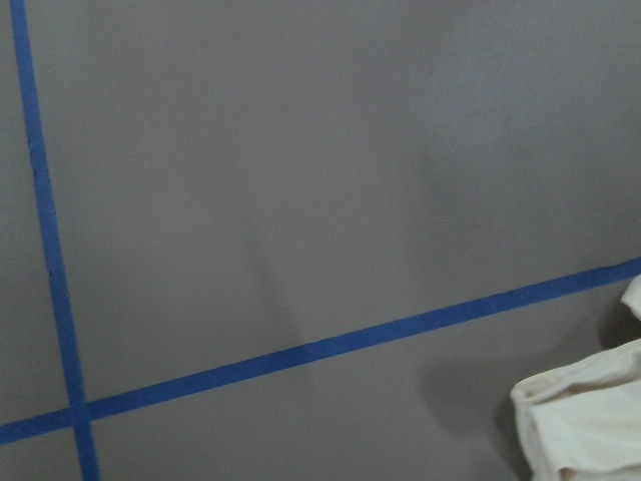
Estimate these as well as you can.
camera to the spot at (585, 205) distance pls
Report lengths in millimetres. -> Approx. 268 millimetres
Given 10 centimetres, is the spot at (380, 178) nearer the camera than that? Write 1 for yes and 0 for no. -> 0
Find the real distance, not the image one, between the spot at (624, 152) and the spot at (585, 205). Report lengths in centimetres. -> Approx. 4.1 centimetres
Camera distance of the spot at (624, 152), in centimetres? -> Approx. 27.3 centimetres
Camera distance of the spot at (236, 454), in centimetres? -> Approx. 25.0 centimetres
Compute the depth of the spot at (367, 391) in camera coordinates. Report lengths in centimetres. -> Approx. 25.4 centimetres
